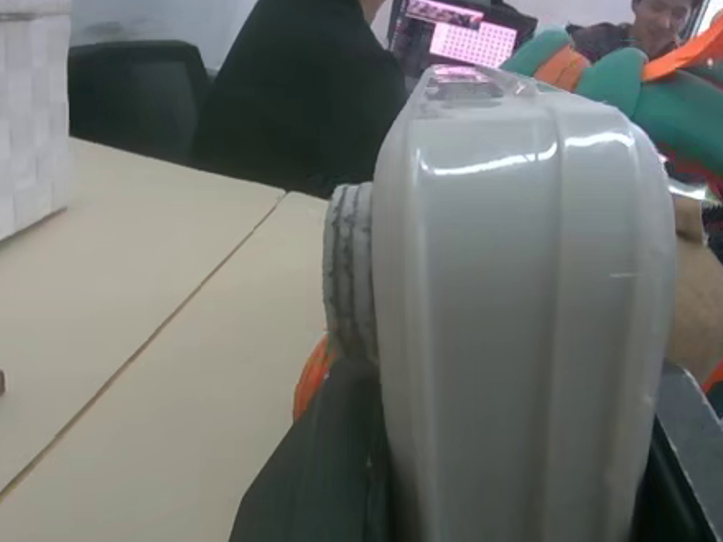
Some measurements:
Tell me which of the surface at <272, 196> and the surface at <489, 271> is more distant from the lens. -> The surface at <272, 196> is further away.
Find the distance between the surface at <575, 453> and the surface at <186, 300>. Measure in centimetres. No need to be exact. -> 46 centimeters or so.
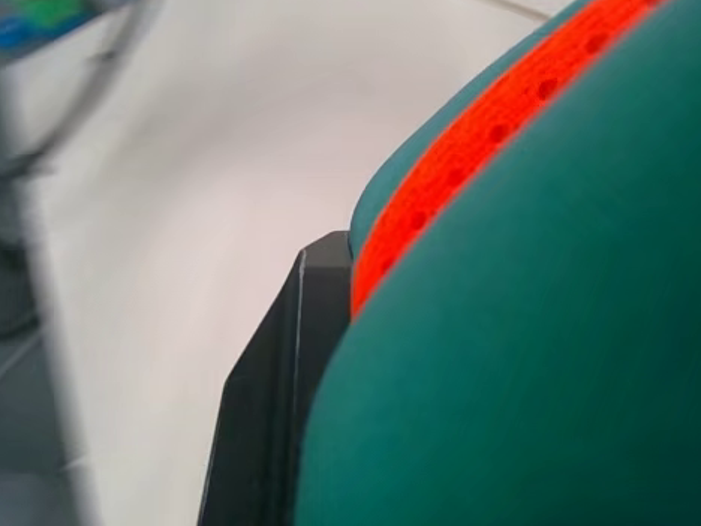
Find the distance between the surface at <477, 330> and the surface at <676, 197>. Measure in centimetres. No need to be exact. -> 2 centimeters or so.
